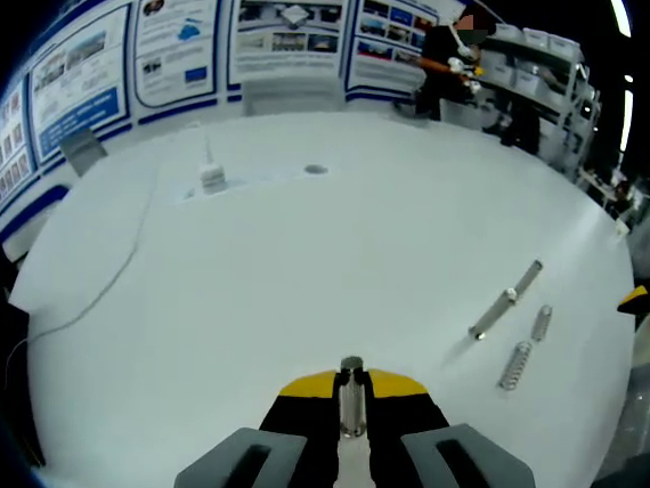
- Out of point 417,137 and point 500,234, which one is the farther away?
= point 417,137
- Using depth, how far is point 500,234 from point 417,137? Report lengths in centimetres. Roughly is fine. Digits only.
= 50
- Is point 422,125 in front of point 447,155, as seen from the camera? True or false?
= False.
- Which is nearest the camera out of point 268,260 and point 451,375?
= point 451,375
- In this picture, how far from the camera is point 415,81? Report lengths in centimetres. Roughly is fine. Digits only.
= 196
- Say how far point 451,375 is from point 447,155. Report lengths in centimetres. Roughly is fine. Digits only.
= 59
